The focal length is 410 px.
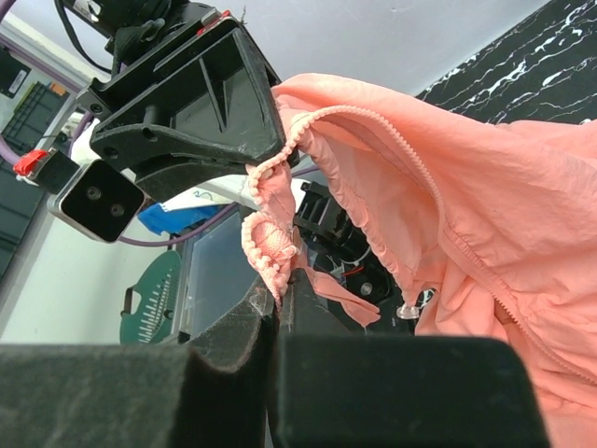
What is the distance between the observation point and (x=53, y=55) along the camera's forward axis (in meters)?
0.70

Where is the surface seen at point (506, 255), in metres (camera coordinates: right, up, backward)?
(0.159, -0.024, -0.305)

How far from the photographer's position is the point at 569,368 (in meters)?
0.33

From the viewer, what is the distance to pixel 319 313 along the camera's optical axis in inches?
3.79

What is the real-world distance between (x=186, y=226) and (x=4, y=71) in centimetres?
49.7

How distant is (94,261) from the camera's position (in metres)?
2.43

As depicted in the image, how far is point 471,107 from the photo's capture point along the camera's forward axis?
0.62 metres

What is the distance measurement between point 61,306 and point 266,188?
2.42 meters

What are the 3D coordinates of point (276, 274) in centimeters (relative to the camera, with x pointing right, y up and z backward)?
(-0.7, -1.6, -12.9)

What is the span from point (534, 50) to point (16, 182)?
2583 mm

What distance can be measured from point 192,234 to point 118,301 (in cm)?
161.4

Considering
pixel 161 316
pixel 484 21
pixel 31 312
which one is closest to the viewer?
pixel 484 21

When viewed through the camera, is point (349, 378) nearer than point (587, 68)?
Yes

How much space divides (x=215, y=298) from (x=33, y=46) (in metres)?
0.57

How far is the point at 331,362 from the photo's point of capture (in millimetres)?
32

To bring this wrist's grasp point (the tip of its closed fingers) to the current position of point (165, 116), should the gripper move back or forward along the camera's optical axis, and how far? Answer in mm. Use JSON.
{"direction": "forward", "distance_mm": 58}

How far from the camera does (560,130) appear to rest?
0.47 metres

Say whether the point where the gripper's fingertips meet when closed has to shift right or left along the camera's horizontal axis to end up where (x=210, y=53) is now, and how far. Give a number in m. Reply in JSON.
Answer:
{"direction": "left", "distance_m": 0.037}

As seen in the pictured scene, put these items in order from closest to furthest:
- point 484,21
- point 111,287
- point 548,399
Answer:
point 548,399
point 484,21
point 111,287

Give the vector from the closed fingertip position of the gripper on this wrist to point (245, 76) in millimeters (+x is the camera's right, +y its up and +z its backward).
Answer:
(-19, 88, -41)

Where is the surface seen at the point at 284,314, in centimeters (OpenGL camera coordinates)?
(-0.3, -2.2, -9.8)

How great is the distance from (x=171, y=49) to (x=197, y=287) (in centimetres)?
80.8

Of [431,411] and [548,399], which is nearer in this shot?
[431,411]

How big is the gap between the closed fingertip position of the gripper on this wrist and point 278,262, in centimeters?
1.7

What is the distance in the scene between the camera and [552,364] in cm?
34.6

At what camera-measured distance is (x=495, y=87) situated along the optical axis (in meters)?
0.60

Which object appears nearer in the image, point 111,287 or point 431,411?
point 431,411
